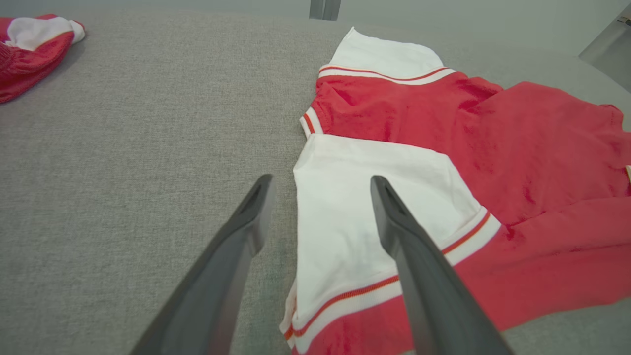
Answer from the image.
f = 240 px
the white sleeve at [365, 207] depth value (mm): 157
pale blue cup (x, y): Not in frame.
